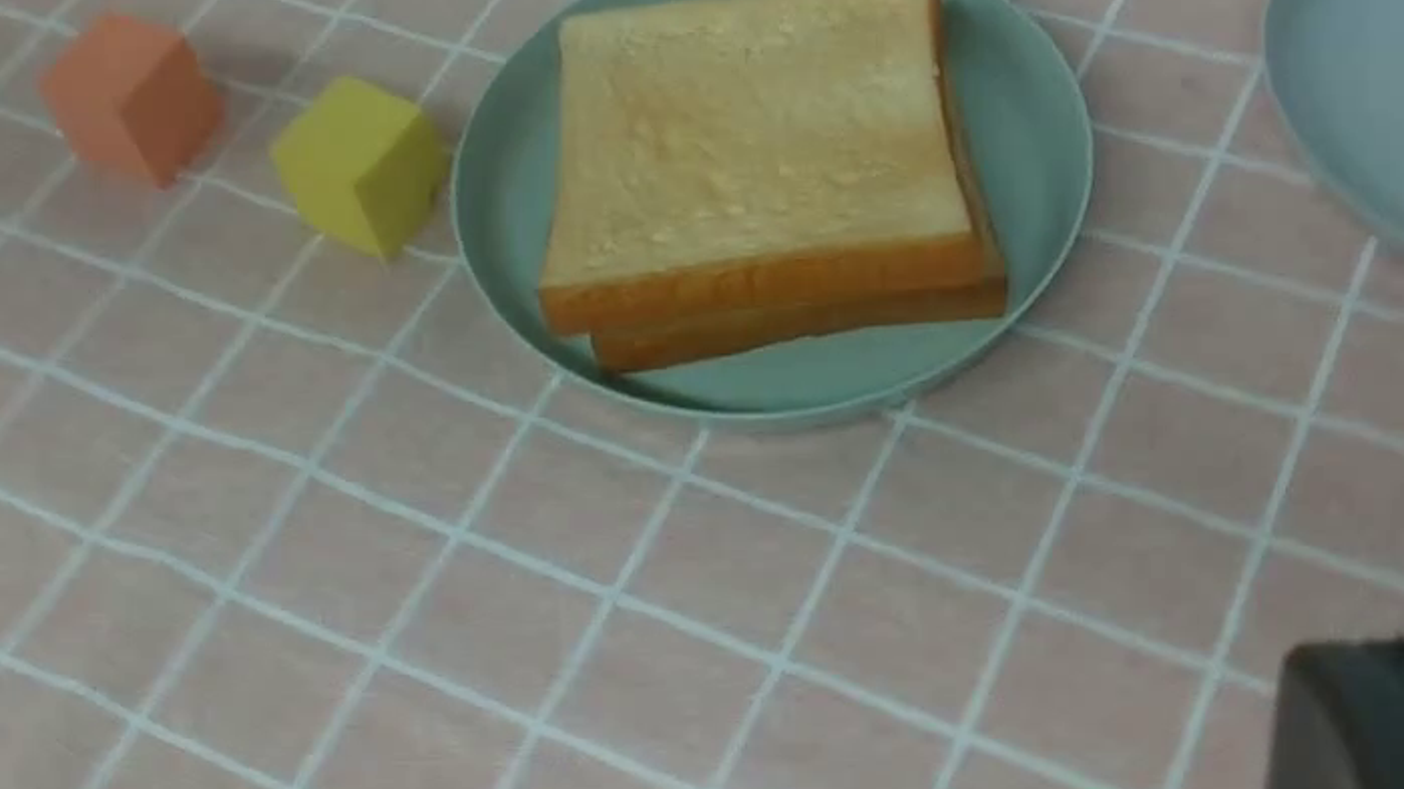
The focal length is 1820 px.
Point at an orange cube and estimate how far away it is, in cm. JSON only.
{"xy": [129, 91], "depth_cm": 55.7}
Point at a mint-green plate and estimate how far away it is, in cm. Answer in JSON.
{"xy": [808, 382], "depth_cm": 49.9}
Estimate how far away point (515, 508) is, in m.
0.490
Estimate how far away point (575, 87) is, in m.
0.533
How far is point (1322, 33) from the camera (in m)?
0.551
